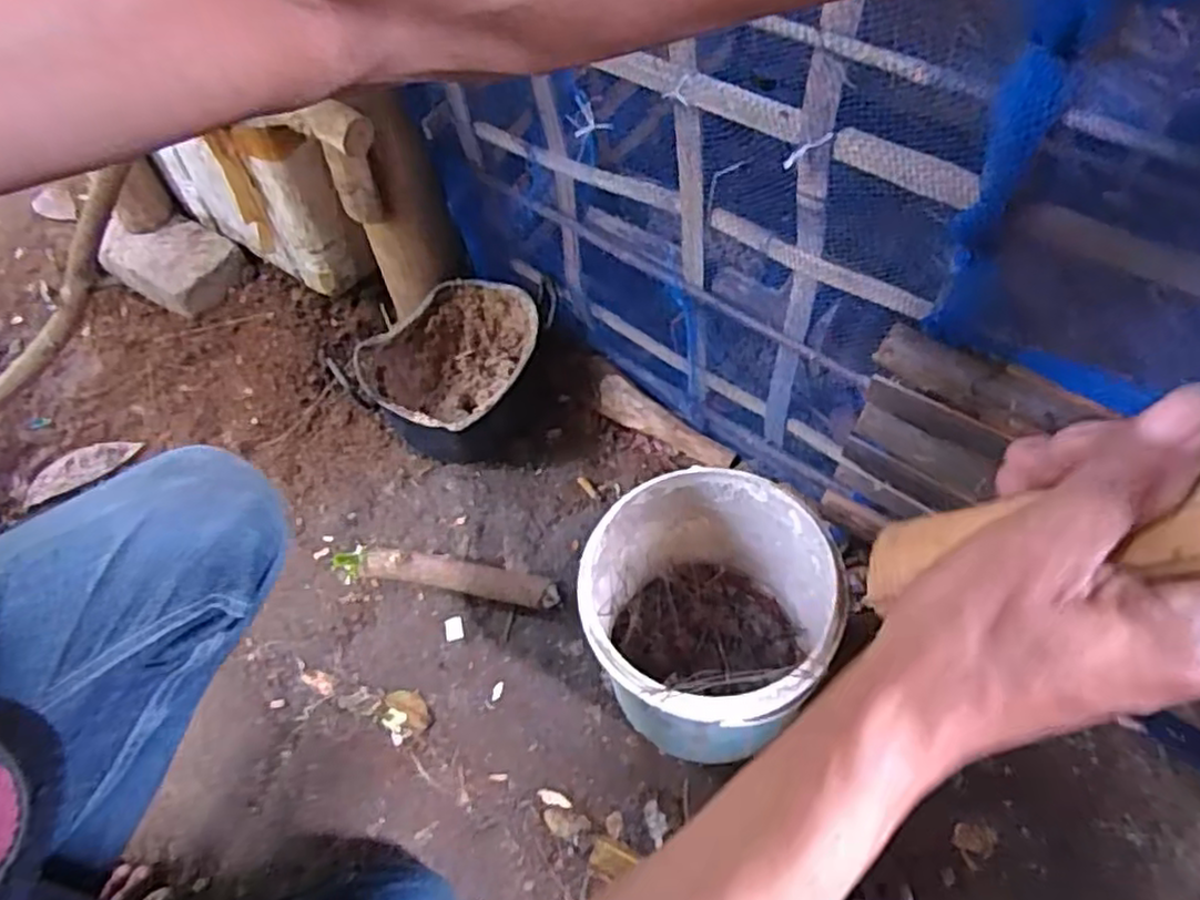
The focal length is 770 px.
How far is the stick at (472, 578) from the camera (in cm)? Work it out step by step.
Edge pixels: (361, 557), (560, 596)
Physical span ≈ 19.4 cm
Apparent span = √((560 − 361)² + (596 − 557)²) = 203 px
Distance from the camera = focal length × physical span / apparent span = 770 × 19.4 / 203 = 73.6 cm
